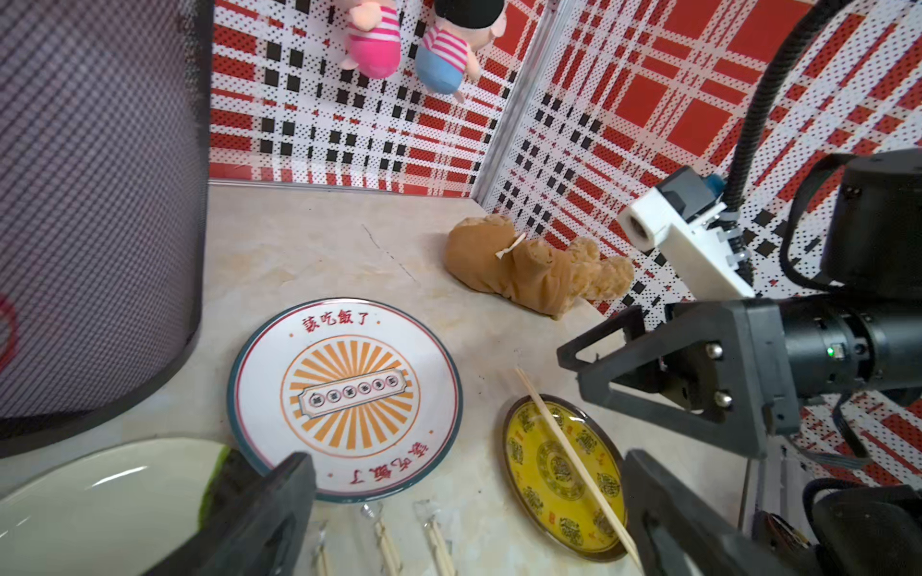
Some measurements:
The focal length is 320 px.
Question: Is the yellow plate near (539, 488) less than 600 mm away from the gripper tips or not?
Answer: yes

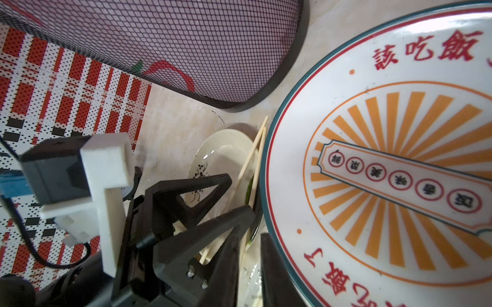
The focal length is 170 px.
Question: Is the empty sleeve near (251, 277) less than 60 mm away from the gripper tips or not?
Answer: no

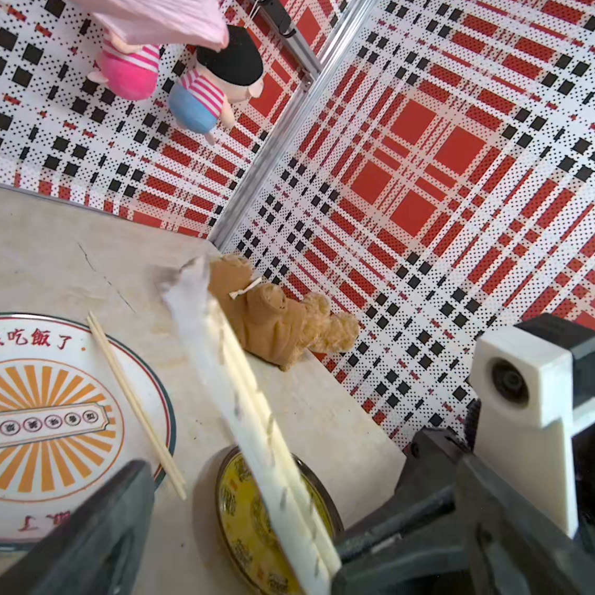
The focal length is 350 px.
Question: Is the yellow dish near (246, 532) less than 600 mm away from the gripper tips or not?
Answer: yes

